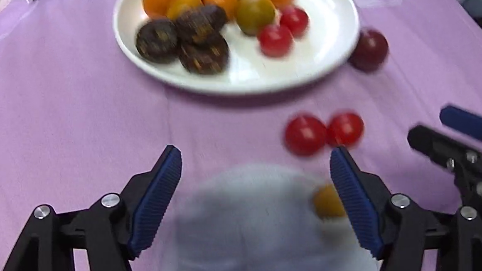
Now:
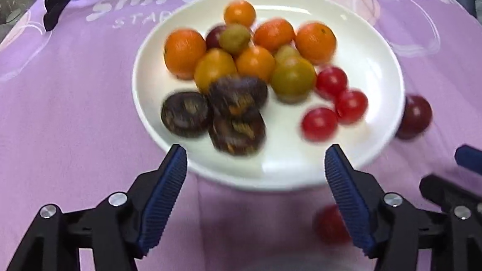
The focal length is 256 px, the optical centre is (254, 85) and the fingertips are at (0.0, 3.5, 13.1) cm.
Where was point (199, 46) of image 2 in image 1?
out of view
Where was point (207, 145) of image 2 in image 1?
[177, 68]
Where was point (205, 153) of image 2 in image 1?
[175, 72]
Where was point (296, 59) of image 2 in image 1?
out of view
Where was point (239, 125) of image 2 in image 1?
[205, 46]
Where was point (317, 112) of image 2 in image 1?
[277, 37]
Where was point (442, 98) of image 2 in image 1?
[401, 41]
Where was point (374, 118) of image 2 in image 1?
[331, 47]
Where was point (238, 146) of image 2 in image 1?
[205, 62]
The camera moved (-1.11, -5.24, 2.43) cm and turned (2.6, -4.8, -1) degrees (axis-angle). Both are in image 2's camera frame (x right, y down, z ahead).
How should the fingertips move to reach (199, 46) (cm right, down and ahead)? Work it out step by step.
In image 1: out of view, so can't triangulate
Depth ≈ 22.5 cm
Right of the camera ≈ -5.0 cm
Down from the camera ≈ -3.5 cm
Offset = (right, down, depth) - fingertips = (-5.0, -3.5, 22.5) - (0.0, 3.5, 13.1) = (-5.0, -7.0, 9.4) cm
Would the fingertips close on that exact spot? no
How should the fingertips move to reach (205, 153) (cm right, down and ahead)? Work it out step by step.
In image 1: (175, 72)
Lens distortion: small
Corrected for the turn = (175, 72) rotated by (-2.6, 4.8, 1) degrees = (198, 83)
Shift in y = 83 - 153 = -70 px
Pixels from centre = 83 - 85 = -2 px
Depth = (focal length * move down - pixels from centre * move ahead) / shift = (256 * (-5.24) - (-2) * 2.43) / (-70) = (-1341.44 - (-4.86)) / (-70) = -1336.58 / (-70) = 19.1 cm
Right of the camera ≈ -3.8 cm
Down from the camera ≈ 5.3 cm
Offset = (right, down, depth) - fingertips = (-3.8, 5.3, 19.1) - (0.0, 3.5, 13.1) = (-3.8, 1.8, 6.0) cm
Would the fingertips close on that exact spot? no
